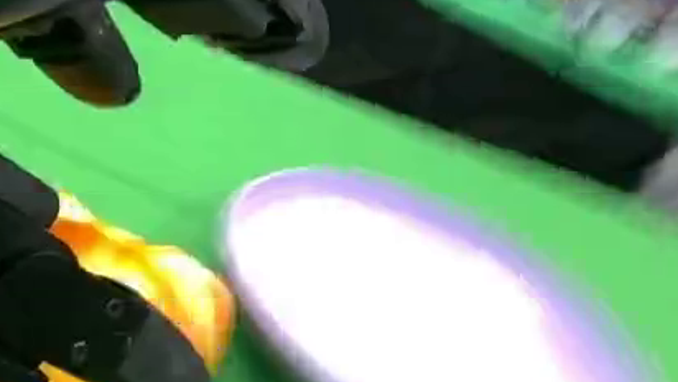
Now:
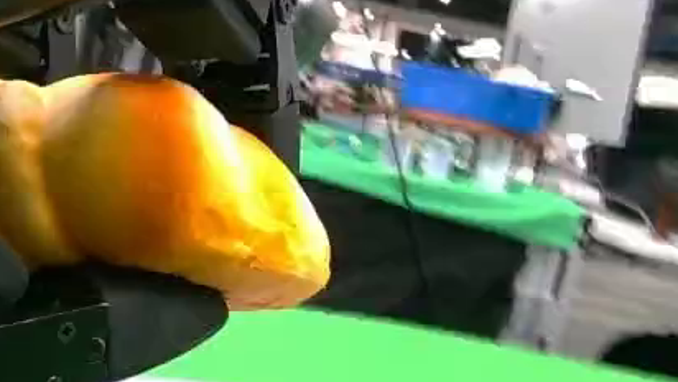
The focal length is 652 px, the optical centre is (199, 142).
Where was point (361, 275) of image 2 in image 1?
[511, 121]
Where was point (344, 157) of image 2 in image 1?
[522, 3]
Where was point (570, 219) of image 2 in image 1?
out of view
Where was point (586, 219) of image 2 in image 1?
out of view
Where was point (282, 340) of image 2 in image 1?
[453, 165]
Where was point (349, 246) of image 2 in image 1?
[506, 91]
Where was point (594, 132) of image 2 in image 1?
out of view
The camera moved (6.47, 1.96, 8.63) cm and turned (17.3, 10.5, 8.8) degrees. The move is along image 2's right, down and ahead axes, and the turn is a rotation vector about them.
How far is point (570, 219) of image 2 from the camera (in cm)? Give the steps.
Match in image 1: out of view, so can't triangulate
Depth ≈ 88.2 cm
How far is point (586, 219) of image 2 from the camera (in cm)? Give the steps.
Match in image 1: out of view, so can't triangulate
Depth ≈ 89.0 cm
